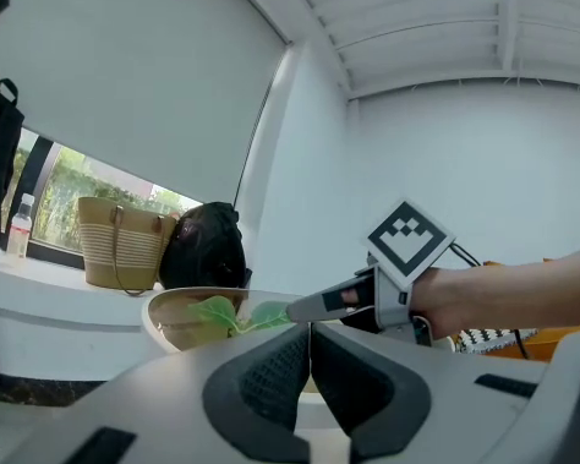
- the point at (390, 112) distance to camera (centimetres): 176.3
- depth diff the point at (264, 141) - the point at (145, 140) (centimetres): 44.1
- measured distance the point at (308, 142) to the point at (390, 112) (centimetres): 137.4
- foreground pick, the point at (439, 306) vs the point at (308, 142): point at (439, 306)
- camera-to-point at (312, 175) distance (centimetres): 131.1
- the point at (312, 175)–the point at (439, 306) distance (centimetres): 126.7
